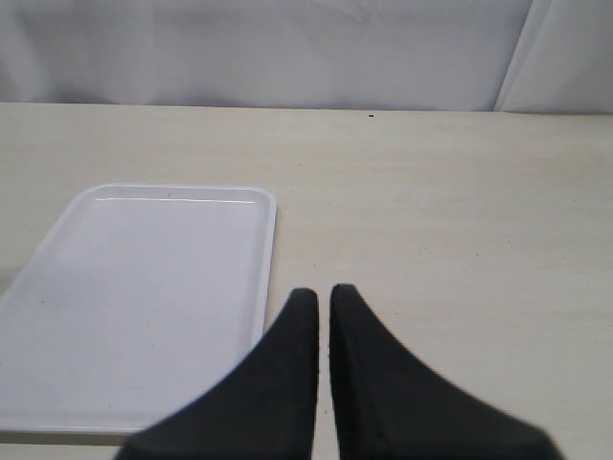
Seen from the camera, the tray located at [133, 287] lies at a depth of 0.39 m.
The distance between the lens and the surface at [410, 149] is 0.59 m.
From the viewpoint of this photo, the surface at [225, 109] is 0.68 m away.
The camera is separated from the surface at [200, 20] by 0.62 m.
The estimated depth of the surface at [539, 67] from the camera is 0.63 m.
